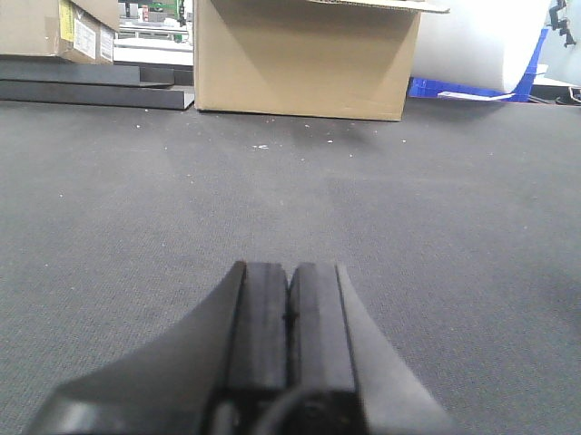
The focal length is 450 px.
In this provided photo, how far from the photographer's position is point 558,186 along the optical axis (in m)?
0.652

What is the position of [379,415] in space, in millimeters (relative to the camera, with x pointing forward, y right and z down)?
(62, 14, 30)

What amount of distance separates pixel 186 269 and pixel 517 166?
58.8 cm

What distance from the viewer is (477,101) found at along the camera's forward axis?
1310 millimetres

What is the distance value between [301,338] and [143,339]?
0.237 meters

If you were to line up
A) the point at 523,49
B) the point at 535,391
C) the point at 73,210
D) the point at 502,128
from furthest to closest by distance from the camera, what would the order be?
the point at 523,49, the point at 502,128, the point at 73,210, the point at 535,391

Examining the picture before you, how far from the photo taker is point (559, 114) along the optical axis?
1185 millimetres

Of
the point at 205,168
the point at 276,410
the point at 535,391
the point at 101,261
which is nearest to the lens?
the point at 276,410

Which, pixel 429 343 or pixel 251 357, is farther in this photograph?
pixel 429 343

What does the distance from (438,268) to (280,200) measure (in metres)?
0.195

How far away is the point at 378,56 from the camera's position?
0.924m

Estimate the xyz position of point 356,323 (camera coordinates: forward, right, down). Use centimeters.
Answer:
(9.0, 1.5, 2.5)

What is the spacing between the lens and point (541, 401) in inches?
10.75

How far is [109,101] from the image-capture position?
90.5 centimetres

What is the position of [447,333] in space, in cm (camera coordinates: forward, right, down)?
(32.6, 12.0, 9.8)

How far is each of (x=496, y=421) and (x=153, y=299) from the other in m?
0.235

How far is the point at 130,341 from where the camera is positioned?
292 mm

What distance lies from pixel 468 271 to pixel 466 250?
1.70 inches

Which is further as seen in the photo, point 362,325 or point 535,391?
point 535,391

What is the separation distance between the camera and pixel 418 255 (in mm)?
431

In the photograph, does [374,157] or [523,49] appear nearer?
[374,157]

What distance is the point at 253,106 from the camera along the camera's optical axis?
0.918 m

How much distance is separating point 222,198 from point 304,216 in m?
0.099
